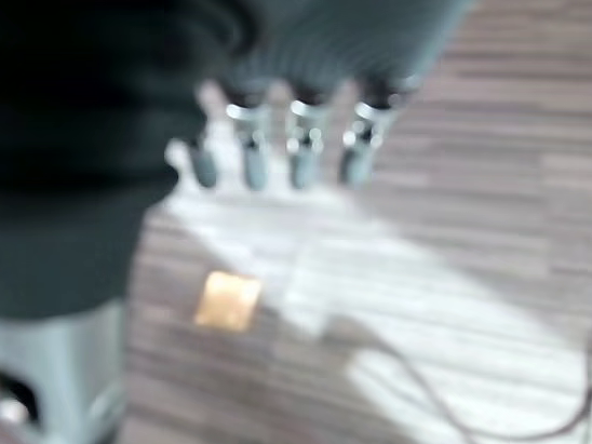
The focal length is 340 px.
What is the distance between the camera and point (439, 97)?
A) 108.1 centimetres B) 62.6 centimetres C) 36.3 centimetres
B) 62.6 centimetres
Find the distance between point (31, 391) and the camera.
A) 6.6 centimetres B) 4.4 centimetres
A) 6.6 centimetres
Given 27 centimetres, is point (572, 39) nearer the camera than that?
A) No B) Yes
A) No
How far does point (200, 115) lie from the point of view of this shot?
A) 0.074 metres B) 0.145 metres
A) 0.074 metres
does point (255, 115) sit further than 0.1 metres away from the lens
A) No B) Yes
B) Yes
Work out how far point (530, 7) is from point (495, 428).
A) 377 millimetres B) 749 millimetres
B) 749 millimetres
